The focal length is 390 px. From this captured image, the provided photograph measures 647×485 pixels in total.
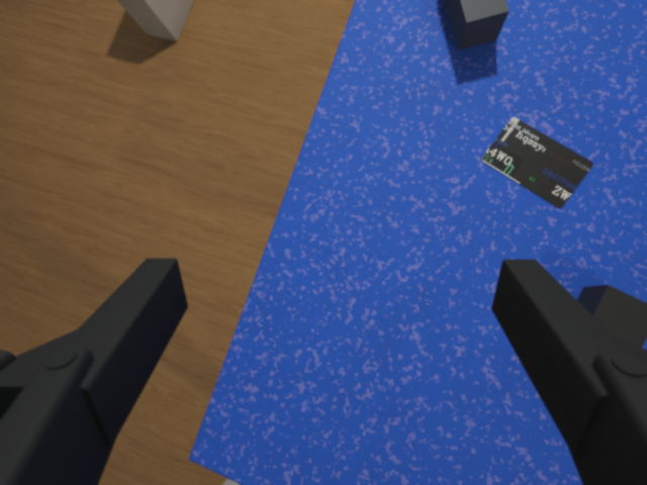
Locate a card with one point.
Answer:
(537, 162)

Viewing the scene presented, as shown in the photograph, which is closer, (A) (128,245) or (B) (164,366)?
(B) (164,366)

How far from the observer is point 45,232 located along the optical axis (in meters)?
1.423

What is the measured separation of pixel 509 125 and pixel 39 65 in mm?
1841

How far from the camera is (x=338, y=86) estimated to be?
41.7cm

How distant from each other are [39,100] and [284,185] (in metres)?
1.057

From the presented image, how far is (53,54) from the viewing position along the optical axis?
1.542 m

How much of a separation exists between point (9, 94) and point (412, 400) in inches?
75.67

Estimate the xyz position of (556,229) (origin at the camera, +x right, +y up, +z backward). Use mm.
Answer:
(215, 12, -361)

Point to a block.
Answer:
(617,312)

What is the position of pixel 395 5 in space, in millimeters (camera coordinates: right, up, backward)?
(78, 255, -421)

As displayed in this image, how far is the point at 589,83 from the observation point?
376 millimetres

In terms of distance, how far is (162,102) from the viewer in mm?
1430

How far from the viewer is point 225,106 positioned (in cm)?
138.7

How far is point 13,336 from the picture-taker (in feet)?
4.526

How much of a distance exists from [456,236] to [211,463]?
32.1cm

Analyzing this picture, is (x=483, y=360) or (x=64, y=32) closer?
(x=483, y=360)

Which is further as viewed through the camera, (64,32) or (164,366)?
(64,32)

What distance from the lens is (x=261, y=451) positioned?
0.372 meters
